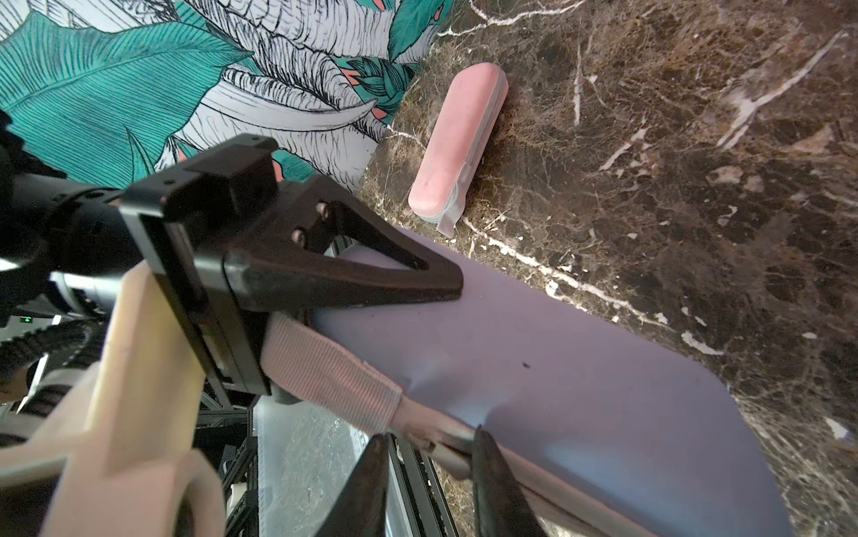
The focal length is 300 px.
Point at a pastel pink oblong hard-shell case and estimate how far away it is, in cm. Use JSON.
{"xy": [475, 97], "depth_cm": 33.5}
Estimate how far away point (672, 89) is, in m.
0.228
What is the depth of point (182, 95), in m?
0.471
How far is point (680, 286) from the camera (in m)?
0.199
